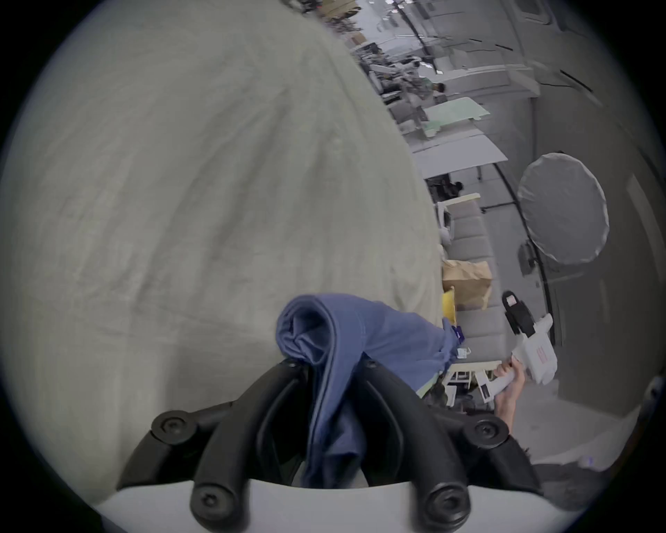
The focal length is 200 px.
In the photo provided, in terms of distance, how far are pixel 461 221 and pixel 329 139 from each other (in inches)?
52.88

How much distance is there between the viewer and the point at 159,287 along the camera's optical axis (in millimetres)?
61

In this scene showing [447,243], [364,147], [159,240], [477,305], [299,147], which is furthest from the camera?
[447,243]

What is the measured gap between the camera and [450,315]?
71.1 cm

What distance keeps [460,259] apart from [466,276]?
1.341ft

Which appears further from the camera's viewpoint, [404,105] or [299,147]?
[404,105]

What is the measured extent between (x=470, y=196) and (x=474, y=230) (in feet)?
1.00

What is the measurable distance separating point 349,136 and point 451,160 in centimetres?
324.6

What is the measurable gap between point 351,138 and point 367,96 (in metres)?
0.41

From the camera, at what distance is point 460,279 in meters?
0.77

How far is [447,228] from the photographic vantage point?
1.11 meters

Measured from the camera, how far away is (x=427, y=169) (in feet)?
8.73

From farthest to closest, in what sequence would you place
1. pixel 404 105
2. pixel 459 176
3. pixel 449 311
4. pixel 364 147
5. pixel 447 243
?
pixel 459 176 > pixel 404 105 > pixel 447 243 > pixel 449 311 > pixel 364 147

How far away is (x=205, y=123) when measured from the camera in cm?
7.7

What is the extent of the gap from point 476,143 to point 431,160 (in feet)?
2.96

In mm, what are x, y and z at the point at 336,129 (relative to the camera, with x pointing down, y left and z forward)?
(-175, -5, 210)

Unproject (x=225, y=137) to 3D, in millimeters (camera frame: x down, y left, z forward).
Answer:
(-78, 64, 90)

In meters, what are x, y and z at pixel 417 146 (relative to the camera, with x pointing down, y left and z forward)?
(-2.342, -1.634, 3.115)

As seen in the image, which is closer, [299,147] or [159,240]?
[159,240]

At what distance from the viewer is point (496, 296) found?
2.893 ft

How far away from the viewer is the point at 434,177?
2523 millimetres

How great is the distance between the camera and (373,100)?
0.50m

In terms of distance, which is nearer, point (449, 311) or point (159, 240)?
point (159, 240)
